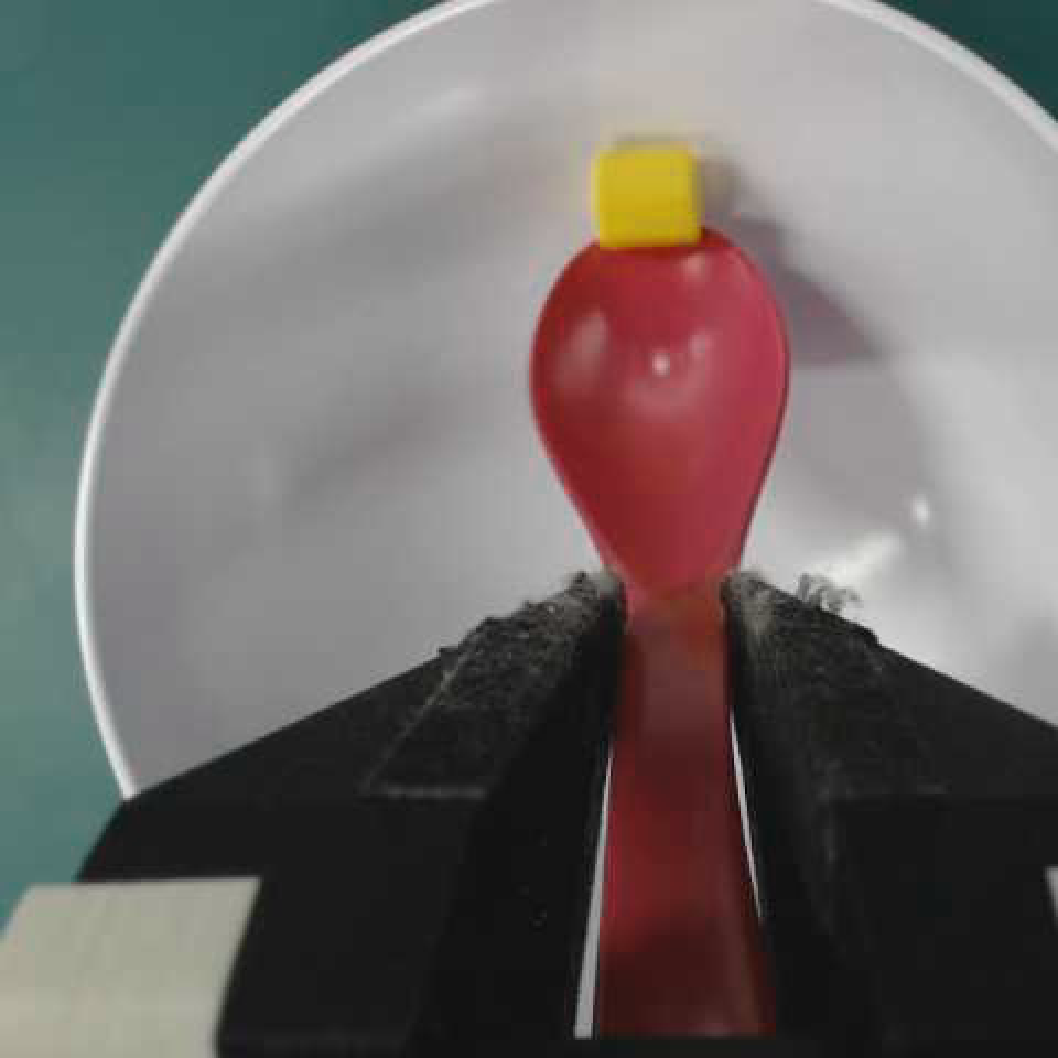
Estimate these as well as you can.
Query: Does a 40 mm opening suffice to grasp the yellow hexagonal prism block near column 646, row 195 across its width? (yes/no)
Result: Yes
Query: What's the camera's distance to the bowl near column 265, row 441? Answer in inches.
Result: 8.6 in
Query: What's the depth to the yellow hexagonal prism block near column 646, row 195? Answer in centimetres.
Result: 20.0 cm
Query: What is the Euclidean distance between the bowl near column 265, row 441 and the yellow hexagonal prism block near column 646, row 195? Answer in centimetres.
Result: 7.0 cm
